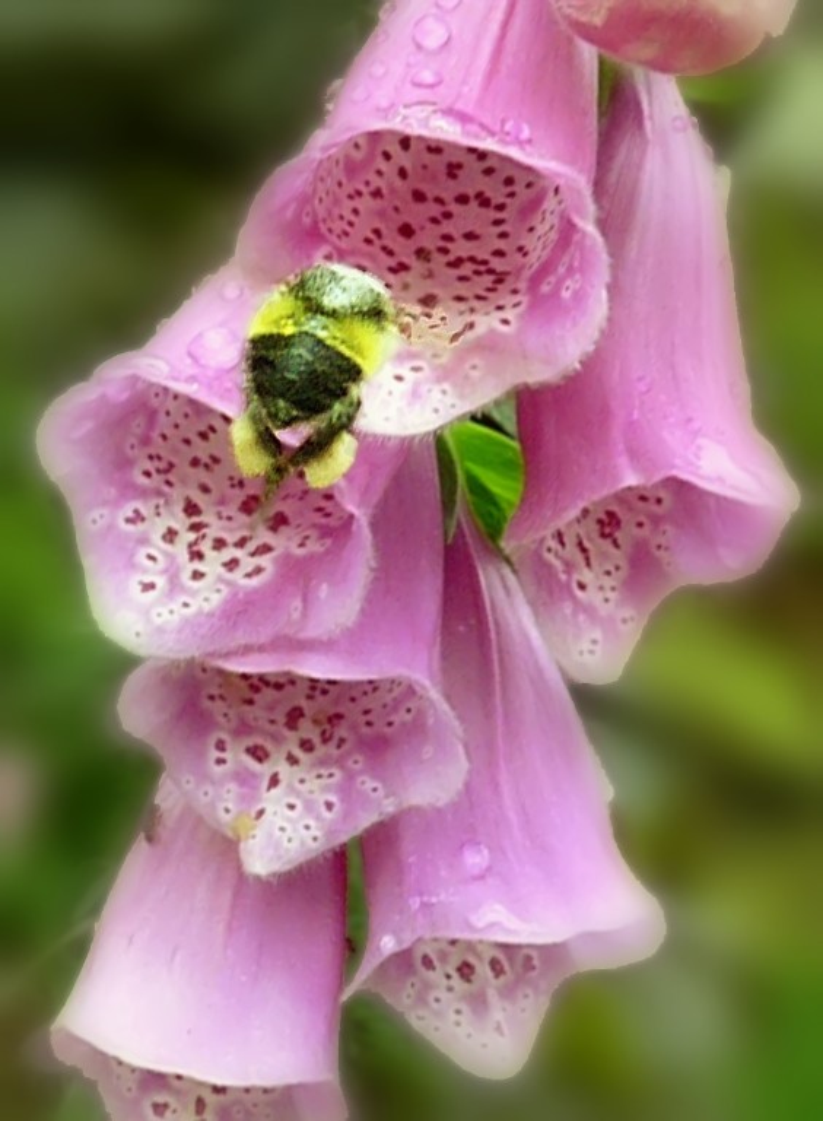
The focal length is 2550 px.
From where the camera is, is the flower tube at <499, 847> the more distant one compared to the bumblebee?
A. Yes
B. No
A. Yes
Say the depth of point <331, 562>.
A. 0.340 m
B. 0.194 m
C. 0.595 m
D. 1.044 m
B. 0.194 m
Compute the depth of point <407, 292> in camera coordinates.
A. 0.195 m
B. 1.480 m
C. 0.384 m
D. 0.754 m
A. 0.195 m
